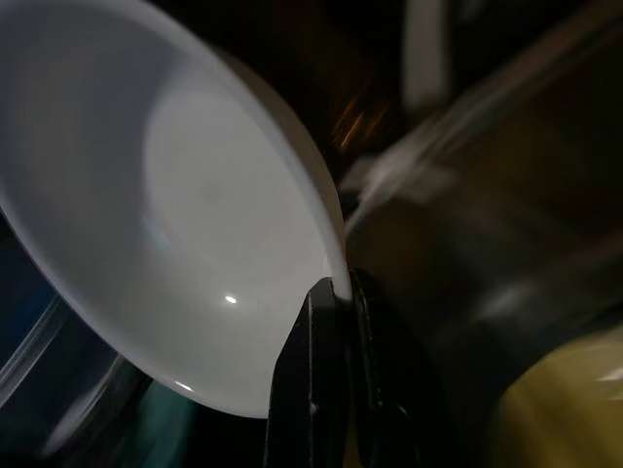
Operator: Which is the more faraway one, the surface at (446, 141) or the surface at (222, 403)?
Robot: The surface at (446, 141)
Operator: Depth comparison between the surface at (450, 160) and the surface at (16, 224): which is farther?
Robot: The surface at (450, 160)
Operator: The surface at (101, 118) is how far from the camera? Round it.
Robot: 0.14 m
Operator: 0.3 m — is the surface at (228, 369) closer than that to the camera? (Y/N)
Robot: Y
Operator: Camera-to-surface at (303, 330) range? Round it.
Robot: 0.08 m
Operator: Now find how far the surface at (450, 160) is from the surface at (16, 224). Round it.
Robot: 0.30 m
